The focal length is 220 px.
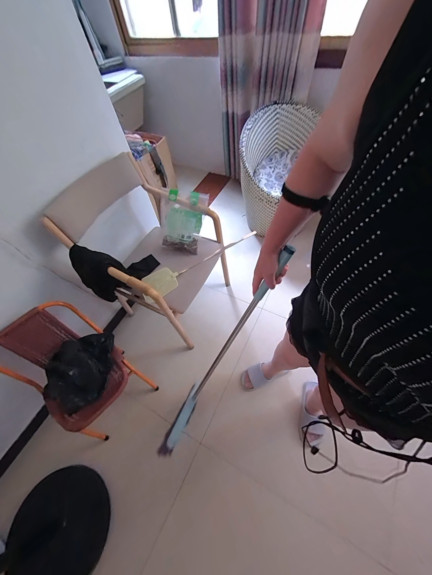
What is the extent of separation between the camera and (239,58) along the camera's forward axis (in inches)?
55.23

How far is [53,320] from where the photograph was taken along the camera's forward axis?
2.958 ft

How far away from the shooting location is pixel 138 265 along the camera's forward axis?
1.121 meters

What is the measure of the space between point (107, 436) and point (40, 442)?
329 millimetres

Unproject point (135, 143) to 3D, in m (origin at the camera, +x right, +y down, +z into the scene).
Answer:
(-0.473, -0.846, 1.282)

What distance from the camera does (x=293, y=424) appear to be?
3.799 feet

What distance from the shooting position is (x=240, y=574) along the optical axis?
0.792 m

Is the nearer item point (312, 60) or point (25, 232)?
point (25, 232)

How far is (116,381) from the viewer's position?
964 mm

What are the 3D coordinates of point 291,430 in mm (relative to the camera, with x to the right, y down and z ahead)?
(390, 739, 1153)

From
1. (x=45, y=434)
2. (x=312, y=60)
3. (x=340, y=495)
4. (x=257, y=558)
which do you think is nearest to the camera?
(x=257, y=558)

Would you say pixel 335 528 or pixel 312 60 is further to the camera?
pixel 312 60

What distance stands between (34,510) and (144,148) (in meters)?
1.831

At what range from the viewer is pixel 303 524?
3.002 feet

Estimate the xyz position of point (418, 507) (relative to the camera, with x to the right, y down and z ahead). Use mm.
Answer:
(838, 910, 933)

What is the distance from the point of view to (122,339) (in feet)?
4.449

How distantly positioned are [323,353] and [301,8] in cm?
174.6

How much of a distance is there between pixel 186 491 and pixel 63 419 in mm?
623

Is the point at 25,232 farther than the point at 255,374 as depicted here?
No

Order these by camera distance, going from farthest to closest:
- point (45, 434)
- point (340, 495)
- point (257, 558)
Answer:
point (45, 434), point (340, 495), point (257, 558)

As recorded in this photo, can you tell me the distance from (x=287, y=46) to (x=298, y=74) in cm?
14.6

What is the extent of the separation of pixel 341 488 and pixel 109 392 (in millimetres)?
1130

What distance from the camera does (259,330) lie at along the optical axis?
1.313 metres
